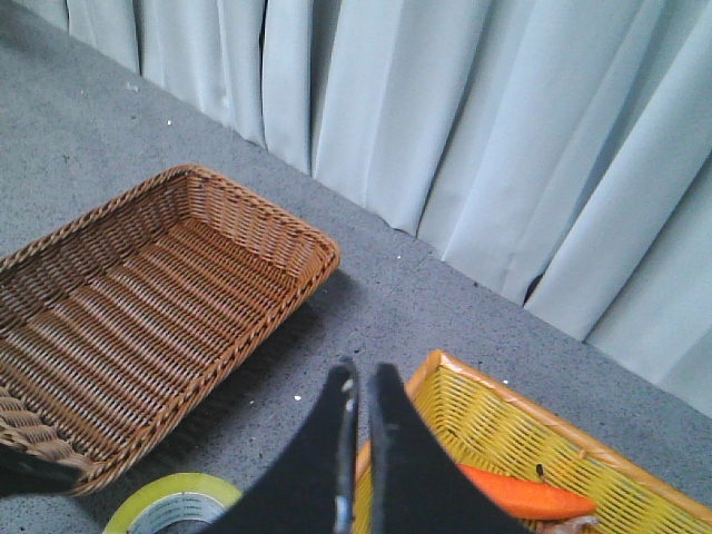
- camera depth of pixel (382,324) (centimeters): 60.6
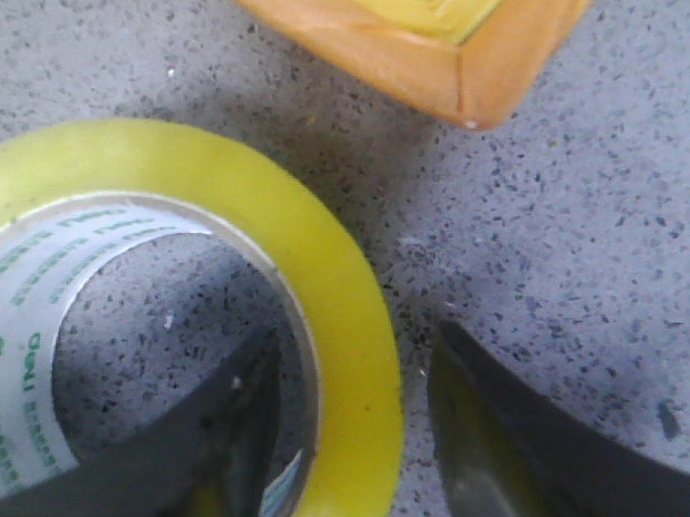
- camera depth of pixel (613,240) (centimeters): 14.7
